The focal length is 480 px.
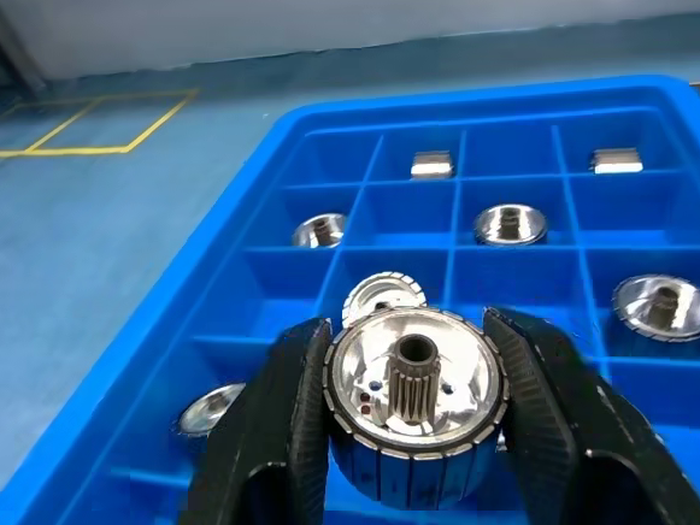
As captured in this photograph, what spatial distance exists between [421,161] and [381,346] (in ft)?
0.606

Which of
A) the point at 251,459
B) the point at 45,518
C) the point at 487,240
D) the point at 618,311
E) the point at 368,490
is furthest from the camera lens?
the point at 487,240

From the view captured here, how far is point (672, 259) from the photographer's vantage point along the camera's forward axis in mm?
181

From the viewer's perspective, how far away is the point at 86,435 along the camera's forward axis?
14.4 centimetres

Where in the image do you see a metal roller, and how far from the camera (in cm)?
(411, 411), 8.0 cm

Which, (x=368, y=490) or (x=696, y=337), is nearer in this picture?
(x=368, y=490)

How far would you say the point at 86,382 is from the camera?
0.158 m

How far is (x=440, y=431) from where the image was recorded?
0.079 meters

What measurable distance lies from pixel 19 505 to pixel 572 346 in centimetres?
14.6

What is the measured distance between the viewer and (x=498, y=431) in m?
0.080

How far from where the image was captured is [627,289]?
0.590ft

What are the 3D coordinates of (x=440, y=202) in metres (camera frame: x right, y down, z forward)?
(0.047, -0.031, 0.243)

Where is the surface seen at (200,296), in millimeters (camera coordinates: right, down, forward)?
(-62, 15, 199)

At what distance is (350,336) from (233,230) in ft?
0.472

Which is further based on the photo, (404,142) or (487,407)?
(404,142)

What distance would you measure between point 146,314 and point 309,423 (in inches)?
5.07

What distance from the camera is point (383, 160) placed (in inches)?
10.59

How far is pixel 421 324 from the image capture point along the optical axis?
93 millimetres
